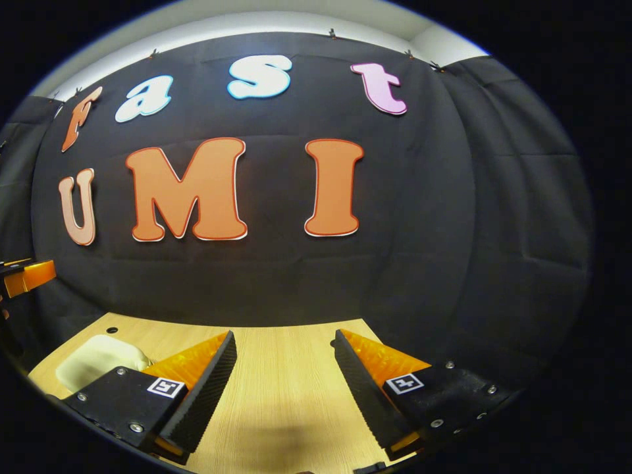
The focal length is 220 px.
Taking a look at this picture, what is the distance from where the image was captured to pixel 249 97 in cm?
42.7

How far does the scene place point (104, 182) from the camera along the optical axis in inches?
14.63

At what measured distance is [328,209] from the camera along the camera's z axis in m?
0.56

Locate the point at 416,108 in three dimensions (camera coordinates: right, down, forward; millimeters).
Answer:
(381, -506, 547)

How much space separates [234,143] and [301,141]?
0.563 ft

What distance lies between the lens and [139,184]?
41.1cm

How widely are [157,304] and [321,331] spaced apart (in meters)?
0.58

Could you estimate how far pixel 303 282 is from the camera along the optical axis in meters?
0.61

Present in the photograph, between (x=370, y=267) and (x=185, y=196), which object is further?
(x=370, y=267)

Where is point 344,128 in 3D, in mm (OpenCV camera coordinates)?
(93, -339, 515)

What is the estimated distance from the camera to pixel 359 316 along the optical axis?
2.347 feet

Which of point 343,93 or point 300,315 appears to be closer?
point 343,93

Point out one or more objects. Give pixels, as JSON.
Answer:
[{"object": "suitcase", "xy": [97, 358]}]

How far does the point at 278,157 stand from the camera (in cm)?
49.4

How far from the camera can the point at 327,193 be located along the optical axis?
55.1 cm

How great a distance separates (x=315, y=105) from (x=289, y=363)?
80.3 centimetres

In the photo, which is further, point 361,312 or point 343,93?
point 361,312

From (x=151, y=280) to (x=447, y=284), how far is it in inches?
38.42
